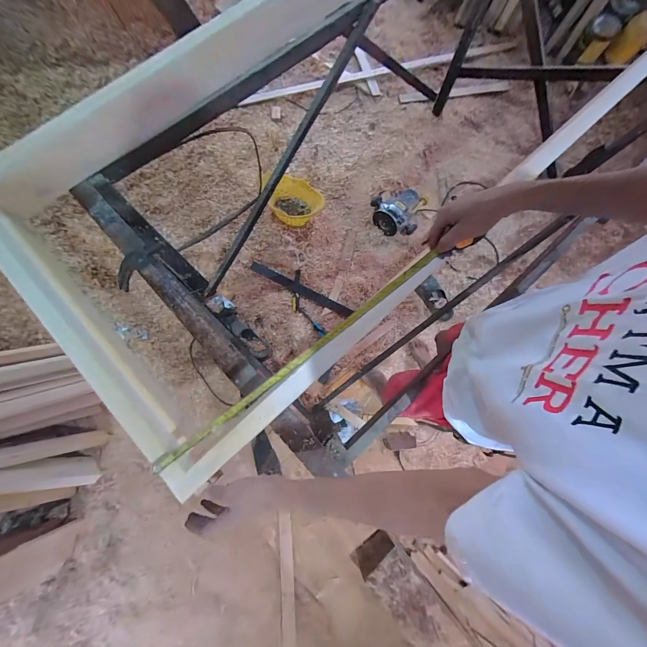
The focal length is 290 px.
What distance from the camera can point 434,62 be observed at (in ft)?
6.13

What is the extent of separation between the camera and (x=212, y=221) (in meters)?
1.57

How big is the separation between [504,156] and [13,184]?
2193mm

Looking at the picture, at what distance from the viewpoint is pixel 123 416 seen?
0.50 meters

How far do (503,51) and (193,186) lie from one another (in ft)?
7.25

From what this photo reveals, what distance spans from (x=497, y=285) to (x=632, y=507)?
1551 mm

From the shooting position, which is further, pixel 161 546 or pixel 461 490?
pixel 161 546

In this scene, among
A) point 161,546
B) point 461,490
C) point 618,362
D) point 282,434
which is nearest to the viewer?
point 618,362

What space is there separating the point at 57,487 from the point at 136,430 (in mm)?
1151

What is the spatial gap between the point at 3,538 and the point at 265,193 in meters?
1.68

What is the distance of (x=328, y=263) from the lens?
5.011ft

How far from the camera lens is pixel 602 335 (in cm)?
22.9

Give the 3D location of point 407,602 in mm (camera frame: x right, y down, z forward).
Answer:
(314, 1036, 1071)

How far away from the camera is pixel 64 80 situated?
145.8cm

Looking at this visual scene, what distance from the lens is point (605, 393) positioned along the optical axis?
201 mm

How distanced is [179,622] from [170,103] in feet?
6.12

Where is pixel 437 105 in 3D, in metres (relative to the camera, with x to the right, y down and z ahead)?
(0.668, -1.274, 1.683)

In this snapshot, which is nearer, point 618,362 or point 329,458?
point 618,362

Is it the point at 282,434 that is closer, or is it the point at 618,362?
the point at 618,362

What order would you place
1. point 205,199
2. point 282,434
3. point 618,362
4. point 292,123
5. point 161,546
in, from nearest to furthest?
point 618,362, point 282,434, point 161,546, point 205,199, point 292,123

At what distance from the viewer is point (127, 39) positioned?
5.368ft

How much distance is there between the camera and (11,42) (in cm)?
137.2

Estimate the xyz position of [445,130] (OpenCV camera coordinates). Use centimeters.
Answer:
(72.4, -114.9, 171.6)
